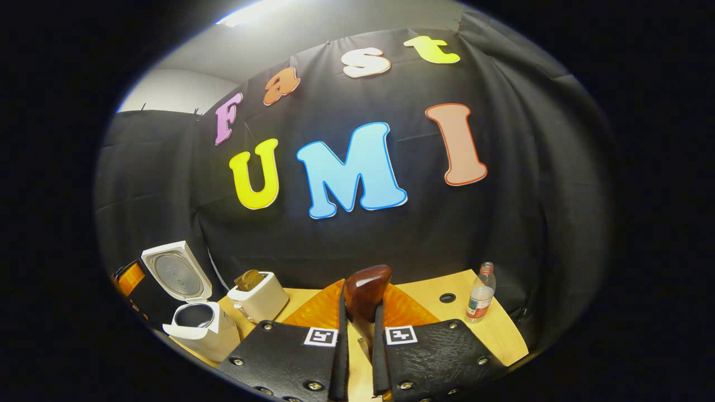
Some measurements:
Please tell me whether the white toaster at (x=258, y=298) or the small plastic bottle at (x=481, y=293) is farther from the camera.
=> The more distant is the white toaster.
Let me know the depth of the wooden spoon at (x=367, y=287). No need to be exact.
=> Estimated at 95 millimeters.
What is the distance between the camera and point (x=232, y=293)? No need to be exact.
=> It's about 440 millimeters away.
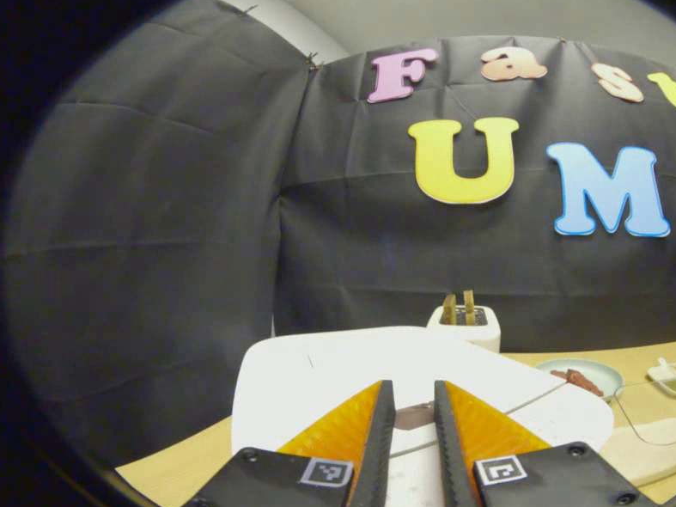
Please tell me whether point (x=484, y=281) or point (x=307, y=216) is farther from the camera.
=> The more distant is point (x=307, y=216).
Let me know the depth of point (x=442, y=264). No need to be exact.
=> Estimated at 734 millimeters.
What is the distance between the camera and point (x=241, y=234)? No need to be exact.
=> It's about 857 millimeters away.
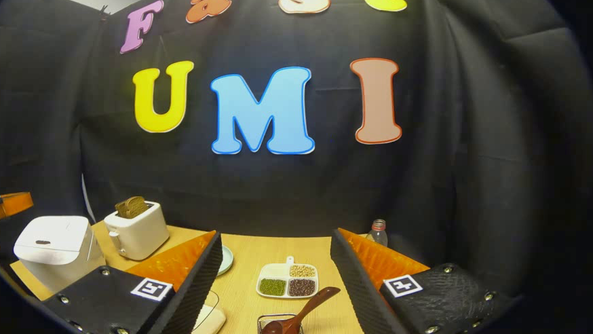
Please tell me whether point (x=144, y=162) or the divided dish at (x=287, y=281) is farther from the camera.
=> The more distant is point (x=144, y=162).
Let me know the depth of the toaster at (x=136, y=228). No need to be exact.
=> Estimated at 515 millimeters.
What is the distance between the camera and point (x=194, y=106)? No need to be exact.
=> It's about 704 millimeters away.
